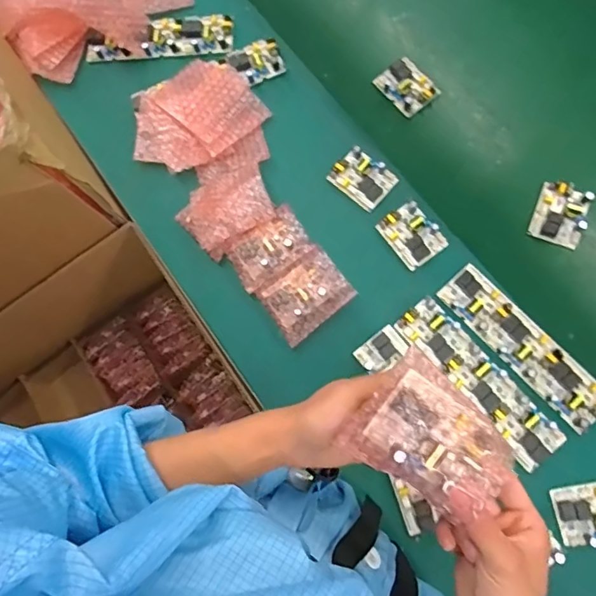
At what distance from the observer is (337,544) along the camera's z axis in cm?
42.5

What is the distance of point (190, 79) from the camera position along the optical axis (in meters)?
0.75

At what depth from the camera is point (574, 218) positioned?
0.68 m

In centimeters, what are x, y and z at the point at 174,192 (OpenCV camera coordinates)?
(-19.2, -16.4, 78.3)

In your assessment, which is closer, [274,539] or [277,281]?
[274,539]

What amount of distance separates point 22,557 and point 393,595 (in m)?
0.35

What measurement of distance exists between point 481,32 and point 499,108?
0.14 metres

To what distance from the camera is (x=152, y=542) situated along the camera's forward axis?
0.29 meters

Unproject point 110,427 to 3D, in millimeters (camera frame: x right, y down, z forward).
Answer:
(-142, 98, 380)

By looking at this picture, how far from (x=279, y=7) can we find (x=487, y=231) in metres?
0.50

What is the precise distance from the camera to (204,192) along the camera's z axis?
72.6 centimetres

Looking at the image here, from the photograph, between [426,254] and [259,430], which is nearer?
[259,430]

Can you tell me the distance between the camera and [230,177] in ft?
2.36

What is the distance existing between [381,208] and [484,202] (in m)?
0.14

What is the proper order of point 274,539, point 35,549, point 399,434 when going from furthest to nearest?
point 399,434, point 274,539, point 35,549

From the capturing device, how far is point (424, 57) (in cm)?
77.9

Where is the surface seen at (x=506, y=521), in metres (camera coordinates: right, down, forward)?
(0.158, 0.170, 0.381)

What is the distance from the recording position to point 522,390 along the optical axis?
2.073ft

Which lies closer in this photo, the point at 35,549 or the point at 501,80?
the point at 35,549

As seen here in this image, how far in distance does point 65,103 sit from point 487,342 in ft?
2.53

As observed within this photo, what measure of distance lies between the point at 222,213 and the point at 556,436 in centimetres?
51.7

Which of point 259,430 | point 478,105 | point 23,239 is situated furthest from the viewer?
point 478,105

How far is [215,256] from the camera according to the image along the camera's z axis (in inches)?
28.36
